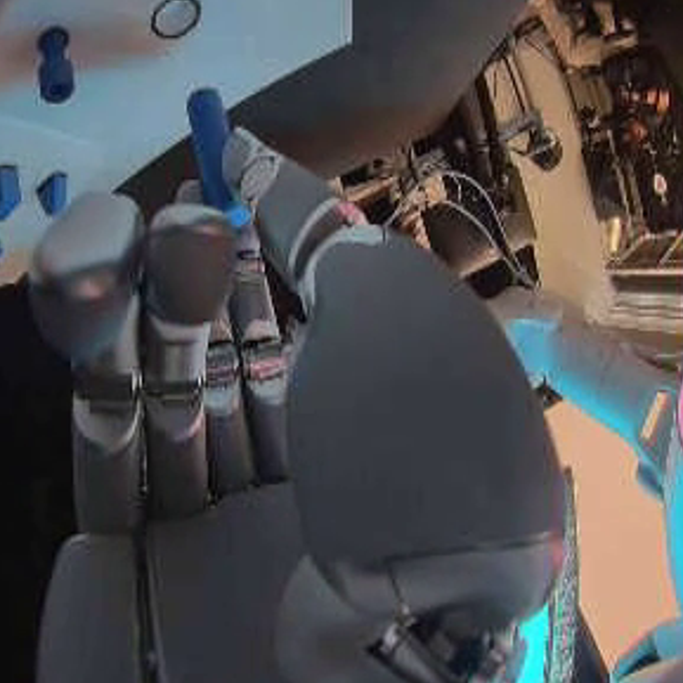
the short blue pin @ (53, 60) z-depth (m): 0.061
camera-to-pixel (131, 150) distance (m): 0.166
more distant: pixel (287, 20) or pixel (362, 27): pixel (362, 27)
